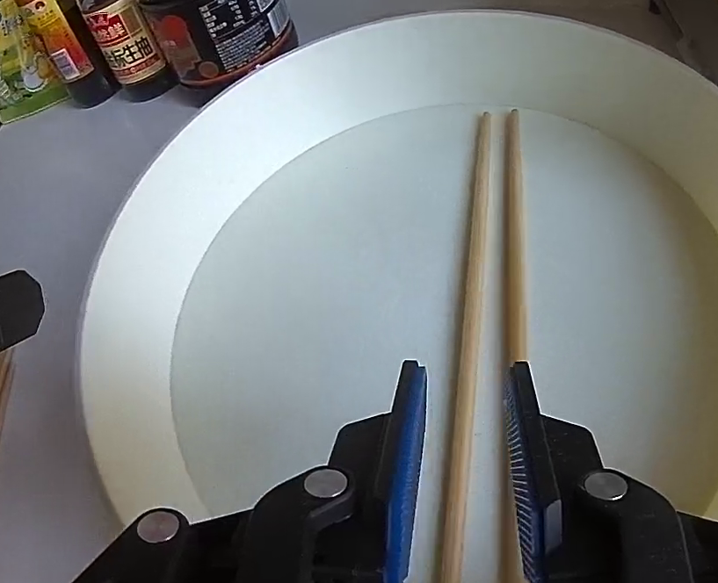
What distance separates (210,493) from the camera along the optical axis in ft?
0.699

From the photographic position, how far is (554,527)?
72 millimetres

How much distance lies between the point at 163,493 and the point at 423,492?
0.101 m

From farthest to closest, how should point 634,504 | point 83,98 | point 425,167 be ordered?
point 83,98 → point 425,167 → point 634,504

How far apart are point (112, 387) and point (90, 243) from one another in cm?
18.6

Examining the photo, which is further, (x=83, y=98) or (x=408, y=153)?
(x=83, y=98)

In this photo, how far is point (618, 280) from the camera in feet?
0.703

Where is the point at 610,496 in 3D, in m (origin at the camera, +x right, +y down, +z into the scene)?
(0.036, 0.032, 0.071)

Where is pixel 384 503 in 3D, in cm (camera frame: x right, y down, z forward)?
(0.3, 3.3, 8.1)

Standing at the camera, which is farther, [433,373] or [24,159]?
[24,159]

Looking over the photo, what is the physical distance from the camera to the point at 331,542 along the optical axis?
0.249 ft

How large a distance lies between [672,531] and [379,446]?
5.2cm

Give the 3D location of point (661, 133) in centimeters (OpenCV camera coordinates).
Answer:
(14.6, -7.7, 22.6)

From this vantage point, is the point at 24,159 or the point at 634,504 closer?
the point at 634,504

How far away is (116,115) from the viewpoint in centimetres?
42.8

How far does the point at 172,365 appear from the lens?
0.249 meters

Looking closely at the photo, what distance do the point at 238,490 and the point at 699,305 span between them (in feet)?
0.690

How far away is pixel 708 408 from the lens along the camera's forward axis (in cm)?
17.7

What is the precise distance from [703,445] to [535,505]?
5.64 inches

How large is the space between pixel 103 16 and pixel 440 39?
272 millimetres

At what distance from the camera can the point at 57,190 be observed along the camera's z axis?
39.6 centimetres

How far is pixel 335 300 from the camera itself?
245mm

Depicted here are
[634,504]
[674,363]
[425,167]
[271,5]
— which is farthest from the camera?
[271,5]
